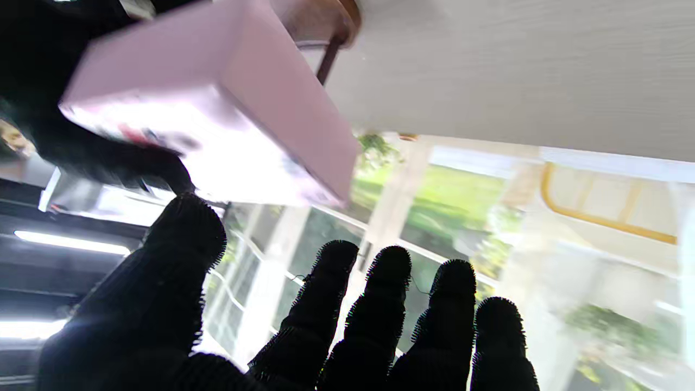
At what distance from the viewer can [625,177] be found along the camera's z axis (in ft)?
1.402

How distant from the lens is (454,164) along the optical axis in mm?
600

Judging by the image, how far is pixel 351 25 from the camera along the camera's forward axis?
0.305 meters

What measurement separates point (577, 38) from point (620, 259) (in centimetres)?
37.4

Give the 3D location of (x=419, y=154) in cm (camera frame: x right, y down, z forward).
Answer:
(17.9, -11.9, 66.5)

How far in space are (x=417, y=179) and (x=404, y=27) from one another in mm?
397

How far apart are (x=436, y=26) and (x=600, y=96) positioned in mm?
166

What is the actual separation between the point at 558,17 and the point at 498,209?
0.387 m

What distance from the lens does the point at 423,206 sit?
2.090 ft

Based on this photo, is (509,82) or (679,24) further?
(509,82)

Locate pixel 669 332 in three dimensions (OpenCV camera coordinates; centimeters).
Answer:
(43.9, 16.6, 38.4)

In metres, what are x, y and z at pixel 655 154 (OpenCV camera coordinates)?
(0.346, -0.058, 0.318)

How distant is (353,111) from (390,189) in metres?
0.203

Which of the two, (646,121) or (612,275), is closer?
(646,121)

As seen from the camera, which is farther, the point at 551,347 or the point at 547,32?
the point at 551,347

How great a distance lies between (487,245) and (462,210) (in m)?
0.080

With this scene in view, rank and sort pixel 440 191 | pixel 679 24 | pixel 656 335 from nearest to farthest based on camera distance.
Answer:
pixel 679 24 → pixel 656 335 → pixel 440 191

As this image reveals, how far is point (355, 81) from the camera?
0.464 metres

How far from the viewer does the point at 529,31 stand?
0.231 m

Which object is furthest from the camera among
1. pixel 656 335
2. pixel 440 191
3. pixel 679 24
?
pixel 440 191

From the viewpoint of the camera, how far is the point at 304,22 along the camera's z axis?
1.105ft

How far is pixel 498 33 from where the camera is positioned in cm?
24.8

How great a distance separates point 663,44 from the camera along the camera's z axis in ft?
0.637
